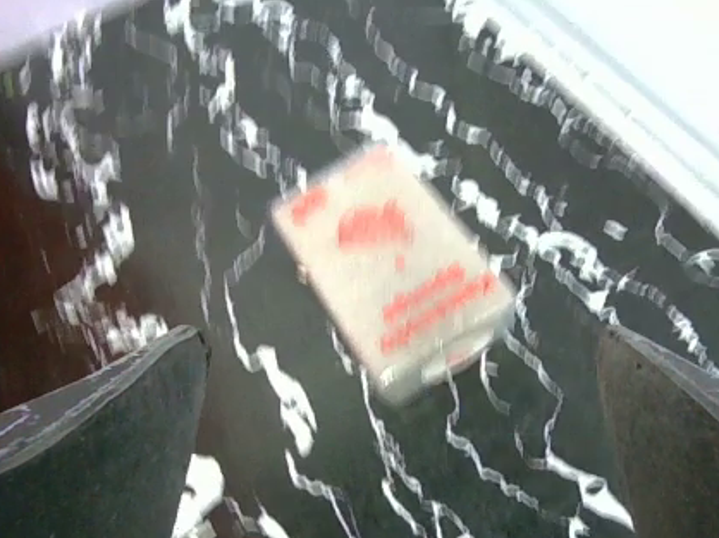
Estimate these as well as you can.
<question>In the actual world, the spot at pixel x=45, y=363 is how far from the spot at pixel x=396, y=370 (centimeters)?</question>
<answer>18.3cm</answer>
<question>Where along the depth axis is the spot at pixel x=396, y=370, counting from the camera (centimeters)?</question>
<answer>26.9cm</answer>
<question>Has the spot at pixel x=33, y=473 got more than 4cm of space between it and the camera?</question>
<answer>yes</answer>
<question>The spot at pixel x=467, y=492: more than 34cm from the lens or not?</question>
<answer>no</answer>
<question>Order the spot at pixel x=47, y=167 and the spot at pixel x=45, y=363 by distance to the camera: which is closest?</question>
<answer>the spot at pixel x=45, y=363</answer>
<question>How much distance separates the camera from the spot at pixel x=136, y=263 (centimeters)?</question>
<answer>36.1cm</answer>
